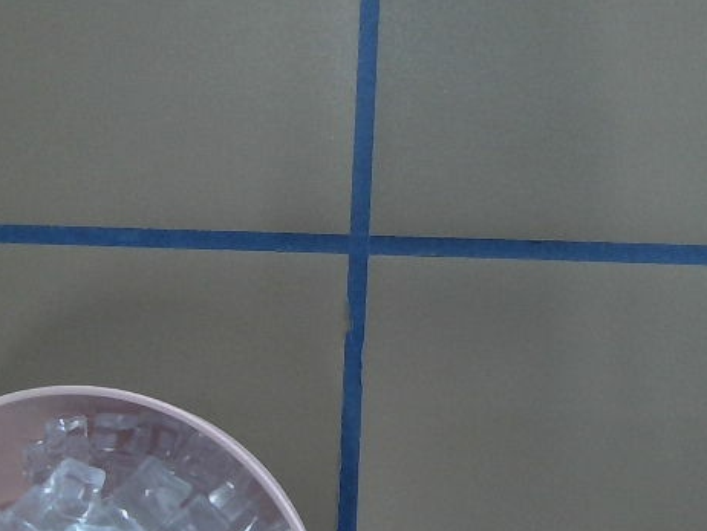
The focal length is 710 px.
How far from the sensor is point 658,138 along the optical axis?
36.1 centimetres

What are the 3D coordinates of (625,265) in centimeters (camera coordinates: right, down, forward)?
(13.7, 0.0, 35.6)

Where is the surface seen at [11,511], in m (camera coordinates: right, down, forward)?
(-0.149, 0.108, 0.305)

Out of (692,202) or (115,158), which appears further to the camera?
(115,158)

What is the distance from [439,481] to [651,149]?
0.654ft

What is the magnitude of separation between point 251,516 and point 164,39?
0.822 ft

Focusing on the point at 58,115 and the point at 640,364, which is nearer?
the point at 640,364

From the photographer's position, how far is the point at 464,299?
0.360m

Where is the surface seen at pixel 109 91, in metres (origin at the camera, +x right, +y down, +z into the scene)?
(-0.130, -0.093, 0.384)

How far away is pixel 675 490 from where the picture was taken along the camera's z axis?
0.343 meters

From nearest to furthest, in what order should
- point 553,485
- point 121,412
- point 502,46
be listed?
1. point 121,412
2. point 553,485
3. point 502,46

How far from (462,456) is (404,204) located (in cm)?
13.2

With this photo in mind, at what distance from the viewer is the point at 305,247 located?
0.368 meters

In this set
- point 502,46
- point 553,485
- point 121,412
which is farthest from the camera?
point 502,46

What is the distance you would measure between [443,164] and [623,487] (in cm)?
18.6

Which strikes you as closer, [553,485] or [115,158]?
[553,485]

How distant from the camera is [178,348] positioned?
0.367m

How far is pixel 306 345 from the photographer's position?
14.27 inches

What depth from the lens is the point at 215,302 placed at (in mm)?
368

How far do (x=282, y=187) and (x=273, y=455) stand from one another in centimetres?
13.8

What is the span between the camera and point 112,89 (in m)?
0.384

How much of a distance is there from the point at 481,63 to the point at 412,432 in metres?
0.193

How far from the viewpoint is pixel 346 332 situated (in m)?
0.362
